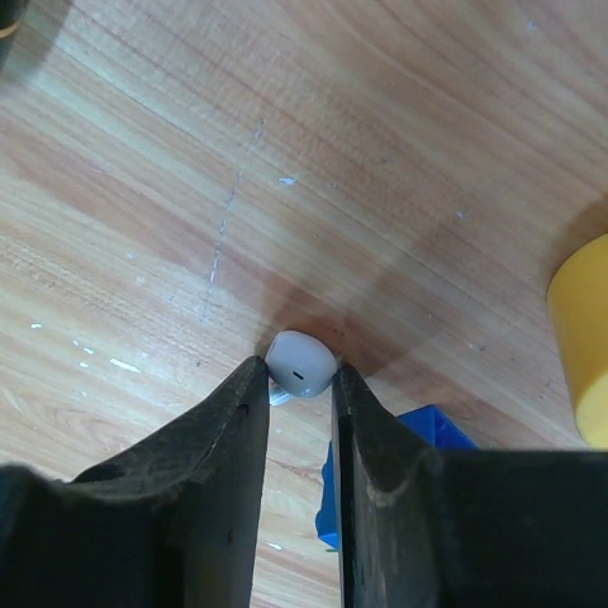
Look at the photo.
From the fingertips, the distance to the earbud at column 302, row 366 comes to 0.8 cm.
